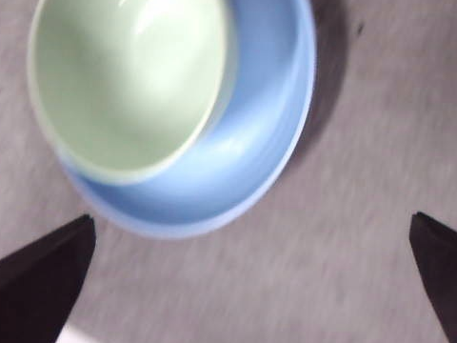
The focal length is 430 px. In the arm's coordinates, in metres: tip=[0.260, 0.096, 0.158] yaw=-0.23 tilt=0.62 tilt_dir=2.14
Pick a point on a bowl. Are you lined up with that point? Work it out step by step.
Bowl: at (131, 50)
Spot straight below the gripper: (361, 188)
Error right in the image ≈ -0.153 m
Error up in the image ≈ 0.088 m
Image right, in the arm's axes = (cos(yaw), sin(yaw)) = (cos(-0.23), sin(-0.23)) = (0.974, -0.228)
Image up, in the arm's axes = (-sin(yaw), cos(yaw)) = (0.228, 0.974)
Move = error right * image right + error up * image up = -0.153 * (0.974, -0.228) + 0.088 * (0.228, 0.974) = (-0.129, 0.121) m
Goal = tip + move = (0.260, 0.096) + (-0.129, 0.121) = (0.131, 0.217) m
Length of the move = sqrt((-0.129)^2 + 0.121^2) = 0.177 m
Lined up (within 0.02 m)? 0.177 >= 0.02, so no
